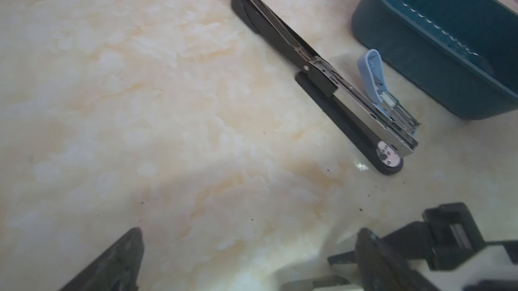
Which word, right or left, makes 'the long black stapler at column 317, row 71 is not to the ___ of the gripper' false from the camera's view?
[A] right
[B] left
A
If this photo were printed and then turned round through a full circle, which side would the small light blue stapler at column 374, row 75 be on, left or right?
[A] right
[B] left
A
Would tapping the deep teal tub at column 415, row 65 from the left move it closer to the middle of the image?
[A] yes
[B] no
B
